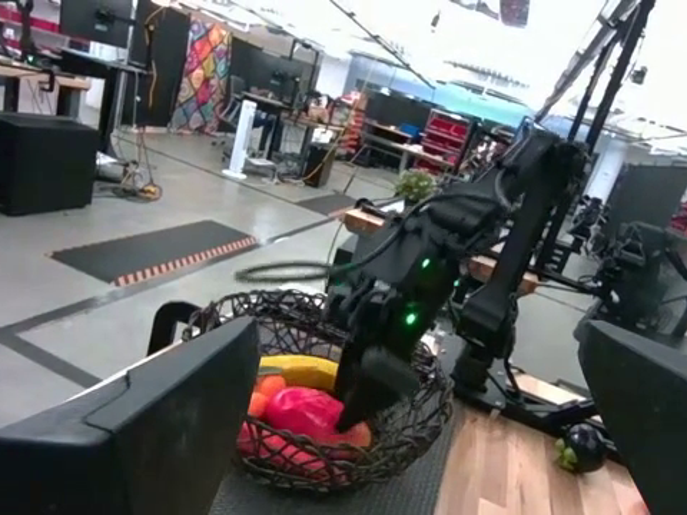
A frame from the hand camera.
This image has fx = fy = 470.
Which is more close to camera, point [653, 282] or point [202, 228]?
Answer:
Point [653, 282]
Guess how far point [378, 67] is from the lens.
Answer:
About 5.56 metres
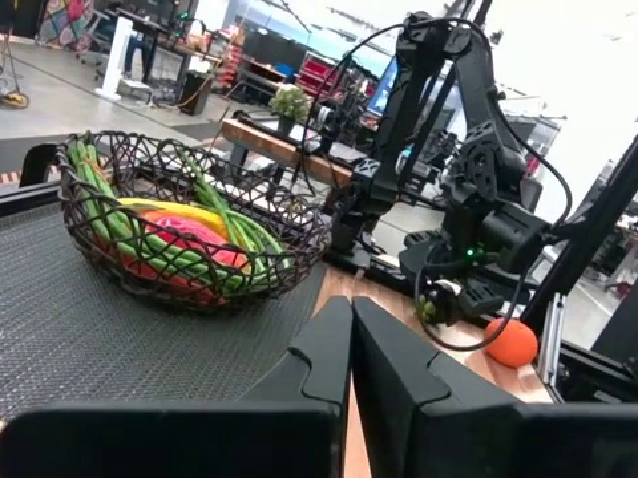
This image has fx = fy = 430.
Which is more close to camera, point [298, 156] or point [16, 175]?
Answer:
Point [298, 156]
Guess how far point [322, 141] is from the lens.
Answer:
About 1.79 metres
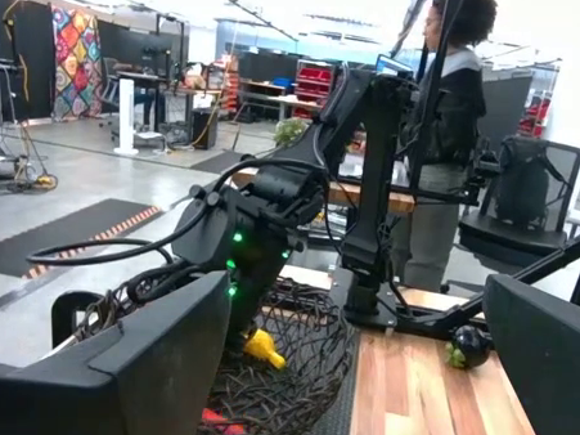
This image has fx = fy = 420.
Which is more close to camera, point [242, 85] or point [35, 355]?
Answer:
Point [35, 355]
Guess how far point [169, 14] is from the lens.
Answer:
About 5.40 metres
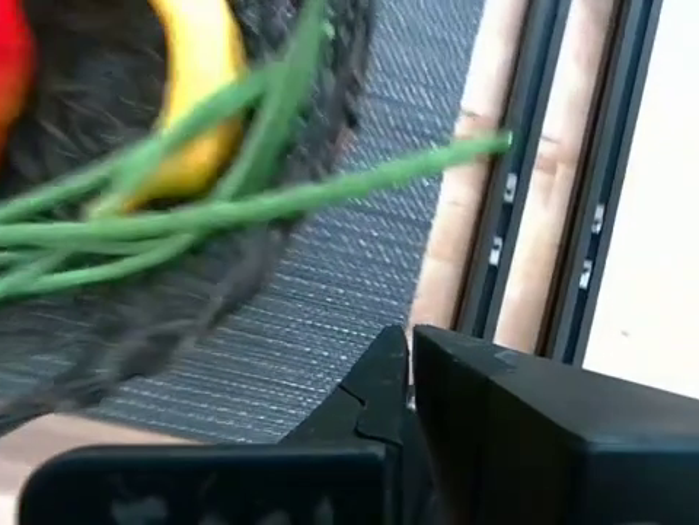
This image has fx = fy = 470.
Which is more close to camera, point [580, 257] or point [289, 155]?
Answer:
Point [289, 155]
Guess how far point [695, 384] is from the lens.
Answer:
About 0.30 metres
